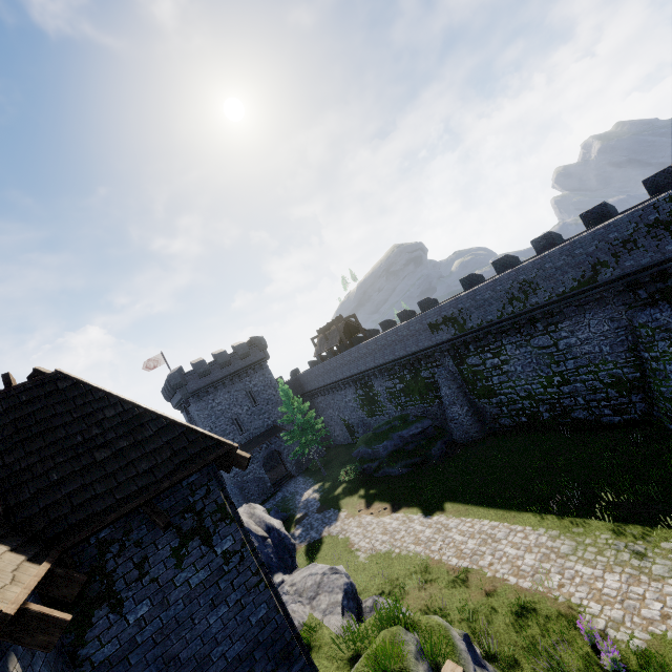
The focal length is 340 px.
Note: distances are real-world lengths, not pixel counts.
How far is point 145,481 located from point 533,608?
13.0 metres

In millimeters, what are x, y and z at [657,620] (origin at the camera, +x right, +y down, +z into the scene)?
(8852, 7813, 9242)

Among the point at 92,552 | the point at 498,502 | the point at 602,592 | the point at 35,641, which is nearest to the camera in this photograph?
the point at 35,641

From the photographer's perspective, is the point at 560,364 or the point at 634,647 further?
the point at 560,364

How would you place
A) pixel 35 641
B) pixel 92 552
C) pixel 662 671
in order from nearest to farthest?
1. pixel 35 641
2. pixel 92 552
3. pixel 662 671

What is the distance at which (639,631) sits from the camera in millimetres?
9188

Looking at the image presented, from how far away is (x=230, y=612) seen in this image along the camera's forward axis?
21.1ft

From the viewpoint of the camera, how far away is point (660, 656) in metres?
8.48

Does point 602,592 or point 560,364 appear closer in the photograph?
point 602,592

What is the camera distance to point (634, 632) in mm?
9227

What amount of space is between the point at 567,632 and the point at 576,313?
1463 centimetres

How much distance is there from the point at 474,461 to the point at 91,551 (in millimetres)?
21941

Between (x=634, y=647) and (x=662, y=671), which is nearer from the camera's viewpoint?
(x=662, y=671)

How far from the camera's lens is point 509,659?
1004 cm

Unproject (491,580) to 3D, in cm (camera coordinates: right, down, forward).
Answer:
(605, 947, 1303)

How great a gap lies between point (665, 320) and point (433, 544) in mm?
15055

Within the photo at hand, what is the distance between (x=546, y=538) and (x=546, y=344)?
1099cm

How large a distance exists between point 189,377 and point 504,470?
1236 inches

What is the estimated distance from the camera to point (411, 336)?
27.6 metres

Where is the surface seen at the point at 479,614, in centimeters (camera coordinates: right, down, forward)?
(502, 976, 1176)

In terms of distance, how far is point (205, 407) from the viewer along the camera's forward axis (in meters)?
37.3

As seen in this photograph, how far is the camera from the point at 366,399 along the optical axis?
36.5 metres

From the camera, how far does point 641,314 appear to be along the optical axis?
16047mm
